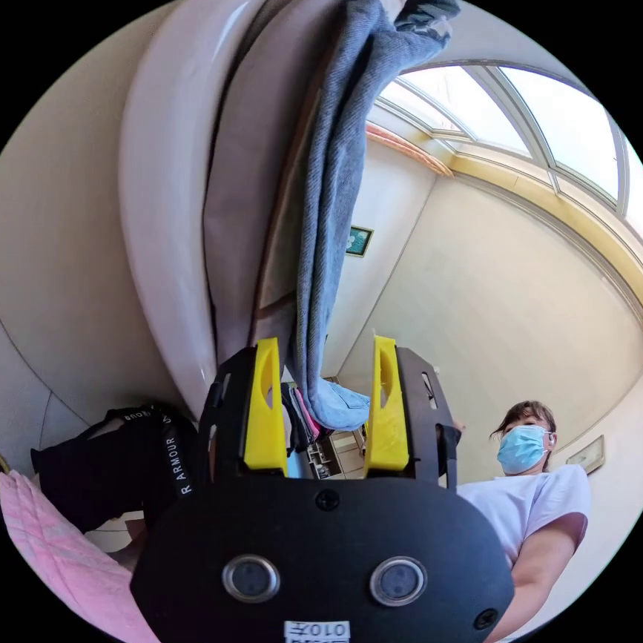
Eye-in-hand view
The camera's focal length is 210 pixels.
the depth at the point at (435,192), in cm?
232.5 cm
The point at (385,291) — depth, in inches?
139.6 in
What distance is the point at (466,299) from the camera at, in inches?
84.3 in
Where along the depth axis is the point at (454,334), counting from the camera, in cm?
229.9 cm
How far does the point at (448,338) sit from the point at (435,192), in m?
2.008 m
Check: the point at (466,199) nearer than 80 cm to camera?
No
